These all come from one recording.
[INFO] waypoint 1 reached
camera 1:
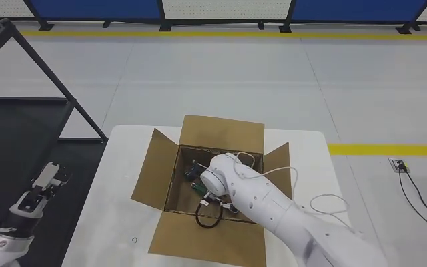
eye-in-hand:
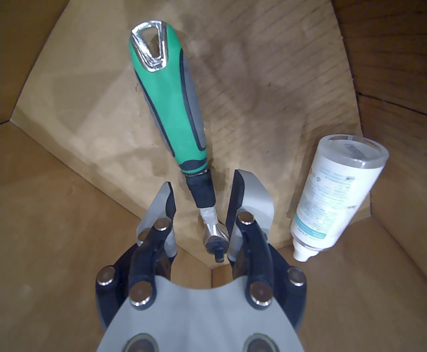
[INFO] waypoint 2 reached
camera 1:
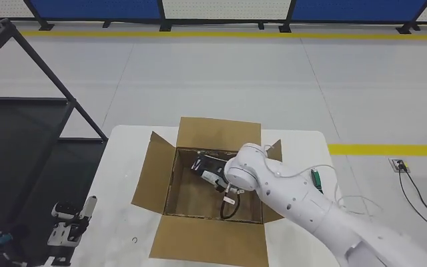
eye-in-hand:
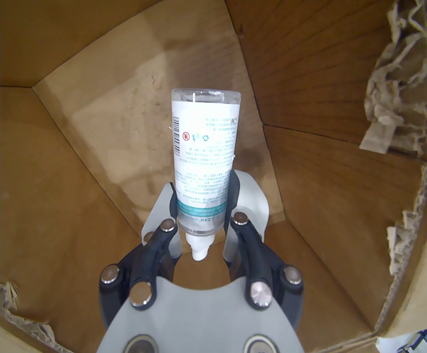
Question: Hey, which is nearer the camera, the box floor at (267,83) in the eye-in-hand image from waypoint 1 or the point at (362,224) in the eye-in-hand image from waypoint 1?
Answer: The box floor at (267,83) in the eye-in-hand image from waypoint 1 sits closer.

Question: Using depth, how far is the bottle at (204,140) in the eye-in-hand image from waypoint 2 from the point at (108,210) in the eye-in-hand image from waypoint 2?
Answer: Close to 18.8 centimetres.

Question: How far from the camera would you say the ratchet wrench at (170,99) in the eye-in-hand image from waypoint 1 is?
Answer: The ratchet wrench at (170,99) in the eye-in-hand image from waypoint 1 sits about 8.6 centimetres away.

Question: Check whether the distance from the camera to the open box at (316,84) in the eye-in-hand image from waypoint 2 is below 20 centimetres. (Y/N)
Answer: Y.

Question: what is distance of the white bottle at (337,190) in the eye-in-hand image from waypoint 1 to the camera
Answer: Somewhere near 10.8 centimetres.

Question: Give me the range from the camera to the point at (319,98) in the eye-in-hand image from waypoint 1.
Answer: Roughly 10.8 centimetres.

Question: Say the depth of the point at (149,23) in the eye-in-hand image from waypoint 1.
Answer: I'd estimate 6.9 centimetres.

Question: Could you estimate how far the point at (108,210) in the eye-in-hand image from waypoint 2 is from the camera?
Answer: About 21.1 centimetres.

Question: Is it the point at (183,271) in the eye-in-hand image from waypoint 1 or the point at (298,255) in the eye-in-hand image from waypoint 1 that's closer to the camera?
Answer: It's the point at (298,255) in the eye-in-hand image from waypoint 1.

